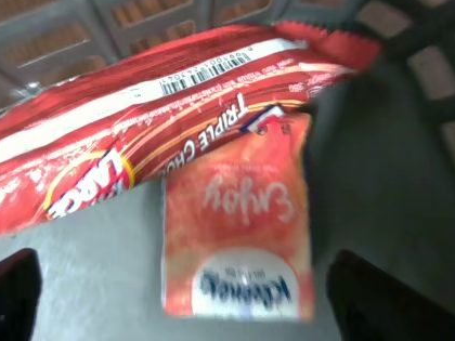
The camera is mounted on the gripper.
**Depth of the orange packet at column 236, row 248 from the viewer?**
Roughly 116 millimetres.

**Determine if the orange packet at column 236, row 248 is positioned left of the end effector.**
nope

